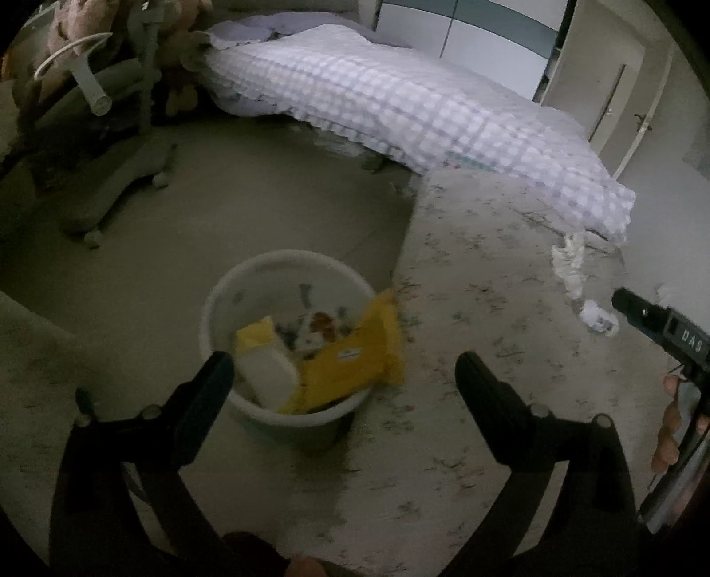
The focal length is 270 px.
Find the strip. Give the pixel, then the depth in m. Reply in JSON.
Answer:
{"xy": [573, 264], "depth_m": 0.289}

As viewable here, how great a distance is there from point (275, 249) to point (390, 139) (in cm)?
38.9

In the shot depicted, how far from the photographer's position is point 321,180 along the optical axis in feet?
2.876

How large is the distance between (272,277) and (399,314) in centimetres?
15.0

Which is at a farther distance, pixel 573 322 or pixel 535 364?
pixel 573 322

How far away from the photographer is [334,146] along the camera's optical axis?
3.021 feet

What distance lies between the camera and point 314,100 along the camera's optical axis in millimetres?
620

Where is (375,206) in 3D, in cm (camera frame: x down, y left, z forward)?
(-23.2, -9.8, 84.7)

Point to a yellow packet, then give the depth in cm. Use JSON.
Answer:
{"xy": [355, 355], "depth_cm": 24.0}

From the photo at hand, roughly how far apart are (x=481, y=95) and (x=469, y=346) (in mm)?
725

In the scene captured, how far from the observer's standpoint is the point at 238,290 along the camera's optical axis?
283 mm

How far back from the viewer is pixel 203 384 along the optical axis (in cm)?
7.9

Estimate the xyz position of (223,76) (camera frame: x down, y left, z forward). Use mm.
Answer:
(-763, 457, 743)

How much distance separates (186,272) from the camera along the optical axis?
0.593 m

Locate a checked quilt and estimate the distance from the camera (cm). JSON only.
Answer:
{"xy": [400, 102], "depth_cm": 51.3}

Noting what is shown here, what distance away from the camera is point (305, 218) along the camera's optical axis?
0.762 meters

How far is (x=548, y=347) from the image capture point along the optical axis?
259 millimetres

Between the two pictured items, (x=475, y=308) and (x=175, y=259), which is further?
(x=175, y=259)

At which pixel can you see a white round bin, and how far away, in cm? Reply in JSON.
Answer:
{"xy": [213, 306], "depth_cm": 24.3}

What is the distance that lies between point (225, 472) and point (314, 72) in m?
0.953

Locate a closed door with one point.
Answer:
(617, 98)

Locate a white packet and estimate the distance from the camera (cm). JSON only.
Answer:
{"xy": [269, 377], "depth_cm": 25.5}

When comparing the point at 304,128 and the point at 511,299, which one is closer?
the point at 511,299
